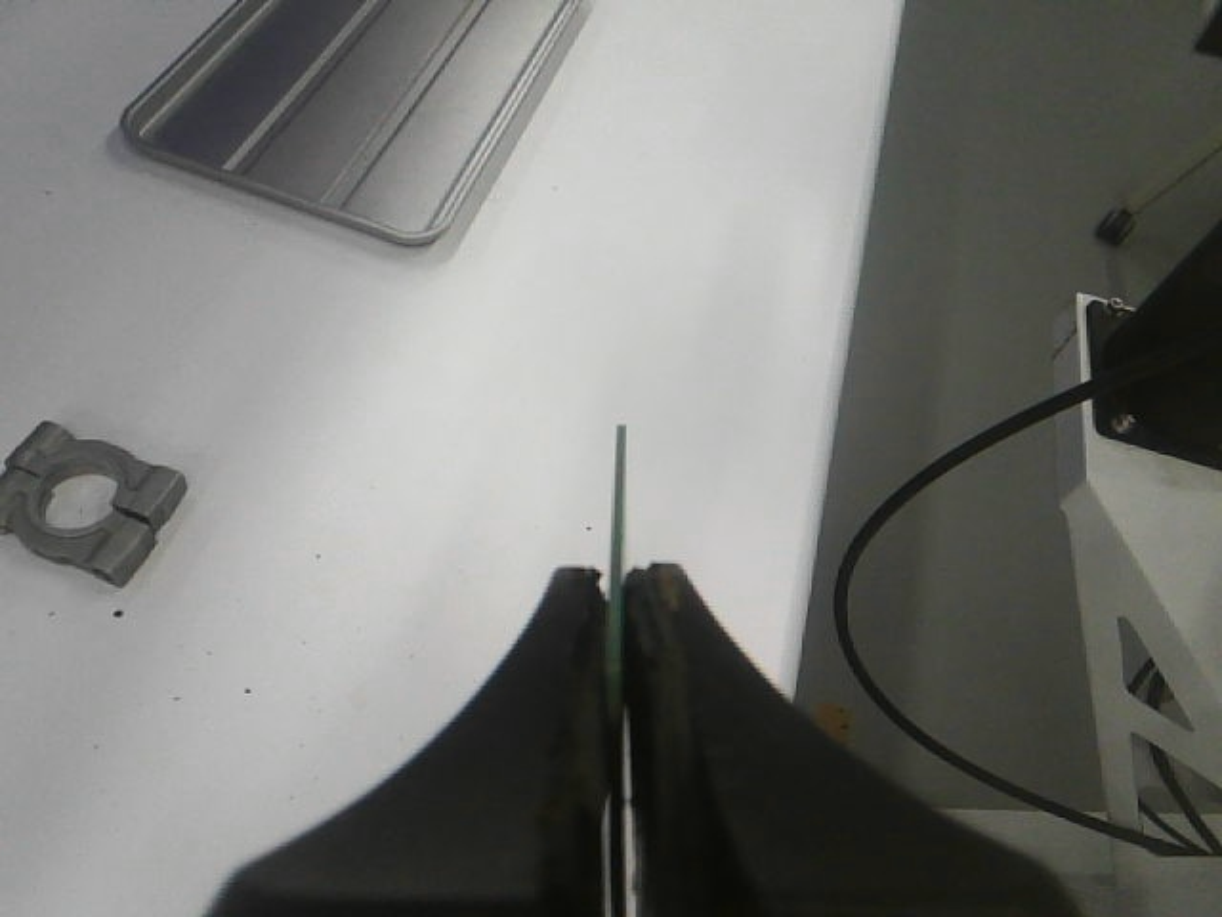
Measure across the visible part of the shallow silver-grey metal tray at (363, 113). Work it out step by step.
Real span ≈ 17.5 cm
Opposite edges: (123, 122), (522, 122)
Span in the image = 522 - 123 = 399 px
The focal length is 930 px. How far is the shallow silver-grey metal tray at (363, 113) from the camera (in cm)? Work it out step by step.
Depth = focal length · real span / span in the image = 930 · 17.5 / 399 = 40.8 cm
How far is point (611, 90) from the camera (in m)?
0.489
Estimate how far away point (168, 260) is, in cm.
37.4
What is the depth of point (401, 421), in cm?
35.2
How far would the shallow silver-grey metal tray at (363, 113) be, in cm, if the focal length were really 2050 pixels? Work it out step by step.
Depth = focal length · real span / span in the image = 2050 · 17.5 / 399 = 89.9 cm
